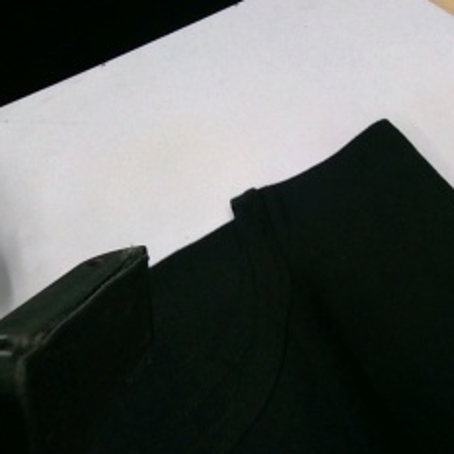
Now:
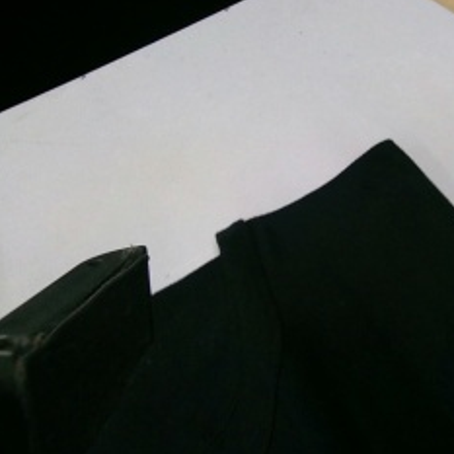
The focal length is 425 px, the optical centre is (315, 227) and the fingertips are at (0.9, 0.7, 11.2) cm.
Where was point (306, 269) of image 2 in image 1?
[312, 230]
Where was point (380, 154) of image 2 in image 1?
[377, 132]
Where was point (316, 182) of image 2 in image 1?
[320, 156]
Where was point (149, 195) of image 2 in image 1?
[168, 168]
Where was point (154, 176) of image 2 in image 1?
[173, 151]
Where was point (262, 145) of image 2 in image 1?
[270, 125]
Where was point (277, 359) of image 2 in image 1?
[287, 303]
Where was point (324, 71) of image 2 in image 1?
[326, 60]
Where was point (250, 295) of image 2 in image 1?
[262, 251]
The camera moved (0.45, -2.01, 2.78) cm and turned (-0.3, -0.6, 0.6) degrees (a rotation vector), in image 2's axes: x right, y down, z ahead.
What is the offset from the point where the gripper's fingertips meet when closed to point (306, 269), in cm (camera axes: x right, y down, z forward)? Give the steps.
Match in image 1: (312, 230)
Lens distortion: small
Corrected for the turn = (312, 230) rotated by (0.3, 0.6, -0.6) degrees = (316, 228)
Parallax in y = 228 - 269 = -41 px
Pixels from centre = 228 - 227 = 1 px
Depth = (focal length × move down - pixels from centre × move ahead) / parallax = (425 × (-2.01) - 1 × 2.78) / (-41) = (-854.25 - 2.78) / (-41) = -857.03 / (-41) = 20.9 cm
Right of the camera = (x - centre x) × depth / focal length = (306 - 315) × 20.9 / 425 = -0.4 cm
Down from the camera = (y - centre y) × depth / focal length = (269 - 227) × 20.9 / 425 = 2.1 cm
From the fingertips = (right, down, depth) - fingertips = (-0.4, 2.1, 20.9) - (0.9, 0.7, 11.2) = (-1.3, 1.4, 9.7) cm
Between the fingers? no
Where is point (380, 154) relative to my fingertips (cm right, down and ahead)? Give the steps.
Match in image 1: (377, 132)
Lens distortion: small
Corrected for the turn = (377, 132) rotated by (0.3, 0.6, -0.6) degrees = (381, 129)
Parallax in y = 129 - 154 = -25 px
Pixels from centre = 129 - 227 = -98 px
Depth = (focal length × move down - pixels from centre × move ahead) / parallax = (425 × (-2.01) - (-98) × 2.78) / (-25) = (-854.25 - (-272.44)) / (-25) = -581.81 / (-25) = 23.3 cm
Right of the camera = (x - centre x) × depth / focal length = (380 - 315) × 23.3 / 425 = 3.6 cm
Down from the camera = (y - centre y) × depth / focal length = (154 - 227) × 23.3 / 425 = -4.0 cm
From the fingertips = (right, down, depth) - fingertips = (3.6, -4.0, 23.3) - (0.9, 0.7, 11.2) = (2.7, -4.7, 12.1) cm
Between the fingers? no
